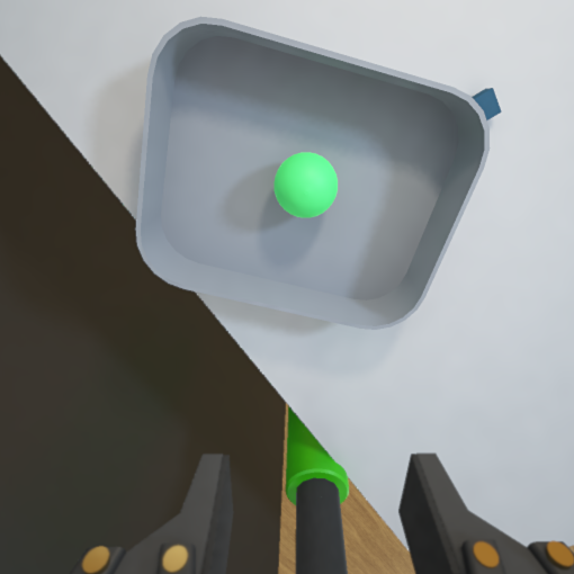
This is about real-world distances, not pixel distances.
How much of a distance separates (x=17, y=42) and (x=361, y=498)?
6.543ft

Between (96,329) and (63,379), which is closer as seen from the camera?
(63,379)

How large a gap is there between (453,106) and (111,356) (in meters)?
0.71

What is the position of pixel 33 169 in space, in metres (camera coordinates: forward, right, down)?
(0.794, -0.537, -0.250)

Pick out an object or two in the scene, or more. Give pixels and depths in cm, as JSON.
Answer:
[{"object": "bin", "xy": [275, 114], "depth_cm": 32.9}, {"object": "block", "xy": [487, 102], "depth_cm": 30.9}, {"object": "ball", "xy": [305, 185], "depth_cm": 30.1}]

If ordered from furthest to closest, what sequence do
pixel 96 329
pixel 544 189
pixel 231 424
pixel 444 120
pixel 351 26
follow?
1. pixel 231 424
2. pixel 96 329
3. pixel 544 189
4. pixel 444 120
5. pixel 351 26

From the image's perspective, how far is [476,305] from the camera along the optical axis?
0.41 m

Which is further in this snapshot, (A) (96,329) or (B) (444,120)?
(A) (96,329)

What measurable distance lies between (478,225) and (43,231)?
0.77 metres

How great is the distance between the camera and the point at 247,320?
43.1 centimetres

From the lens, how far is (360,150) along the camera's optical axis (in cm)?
34.0

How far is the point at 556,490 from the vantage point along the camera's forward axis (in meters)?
0.55

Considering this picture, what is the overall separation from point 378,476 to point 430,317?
269 mm

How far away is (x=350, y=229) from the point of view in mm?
375

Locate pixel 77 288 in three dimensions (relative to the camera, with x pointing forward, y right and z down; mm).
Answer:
(743, -413, 2)

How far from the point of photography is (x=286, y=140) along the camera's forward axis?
0.34 metres

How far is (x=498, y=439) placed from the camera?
0.50 meters

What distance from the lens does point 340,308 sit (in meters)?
0.38
